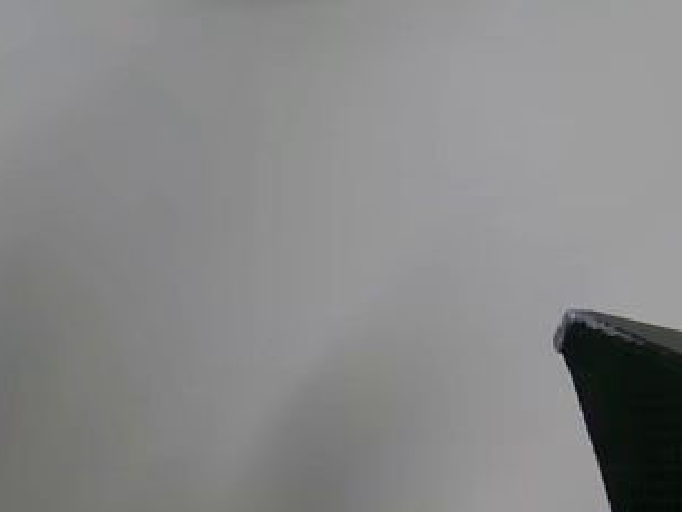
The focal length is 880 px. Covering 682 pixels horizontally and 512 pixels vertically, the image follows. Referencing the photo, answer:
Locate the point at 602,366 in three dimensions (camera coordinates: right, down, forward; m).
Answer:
(0.028, 0.012, 0.100)

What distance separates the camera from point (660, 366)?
0.087m

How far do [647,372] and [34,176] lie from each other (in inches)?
4.51

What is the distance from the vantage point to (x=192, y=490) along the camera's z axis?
0.510 ft

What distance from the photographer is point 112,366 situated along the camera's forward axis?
155 millimetres

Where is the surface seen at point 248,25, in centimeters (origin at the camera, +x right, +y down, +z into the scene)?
(-1.9, -4.8, 18.0)

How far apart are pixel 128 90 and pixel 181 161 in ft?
0.058

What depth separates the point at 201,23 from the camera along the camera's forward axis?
0.177 m

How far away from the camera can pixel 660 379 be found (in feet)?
0.287

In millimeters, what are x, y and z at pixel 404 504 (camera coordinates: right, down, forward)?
(11, 46, 162)

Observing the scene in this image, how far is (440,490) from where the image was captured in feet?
0.533

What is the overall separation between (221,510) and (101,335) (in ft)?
0.128

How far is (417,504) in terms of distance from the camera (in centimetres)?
16.2

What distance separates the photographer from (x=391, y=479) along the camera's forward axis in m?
0.163

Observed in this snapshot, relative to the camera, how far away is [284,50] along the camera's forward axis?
0.182 meters
